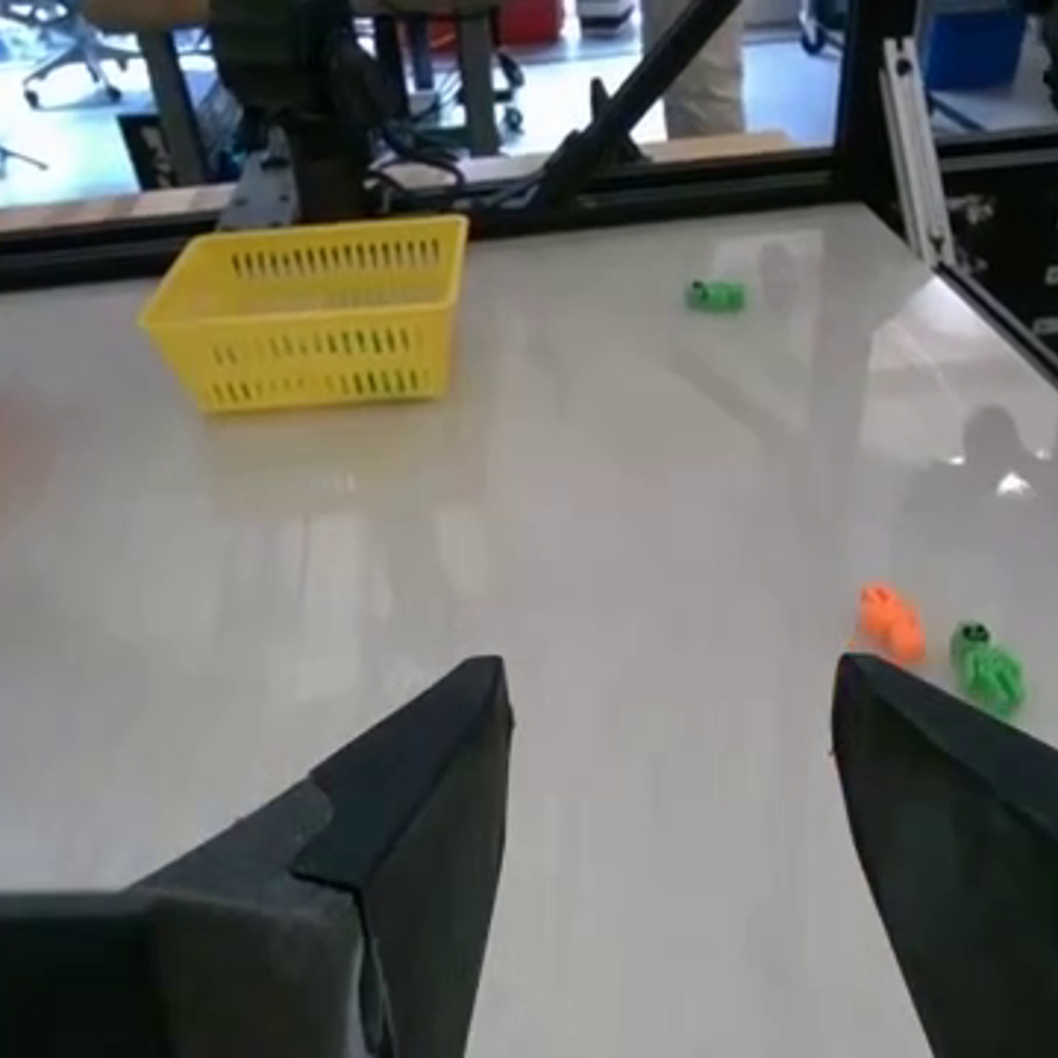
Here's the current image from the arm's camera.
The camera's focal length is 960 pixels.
Question: The yellow basket located at 354,277 won't move. To reach it, does the small green plastic trinket located at 988,674 go up or down in the image?
Answer: up

Question: Is the yellow basket located at 354,277 slimmer than 0.28 m?
Answer: yes

Question: Which is it for the small green plastic trinket located at 988,674 to reach the yellow basket located at 354,277: farther from the camera, or closer to it?
Answer: farther

